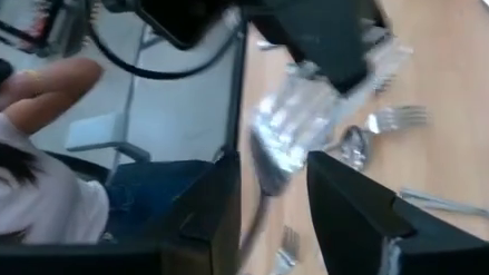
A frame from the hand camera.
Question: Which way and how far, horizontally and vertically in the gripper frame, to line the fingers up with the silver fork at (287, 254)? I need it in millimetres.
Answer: Right by 51 millimetres, then down by 288 millimetres

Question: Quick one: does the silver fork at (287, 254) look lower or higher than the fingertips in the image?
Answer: Lower

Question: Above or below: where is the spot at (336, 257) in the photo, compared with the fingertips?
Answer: Below

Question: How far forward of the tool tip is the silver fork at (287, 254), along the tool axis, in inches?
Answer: 11.0 inches

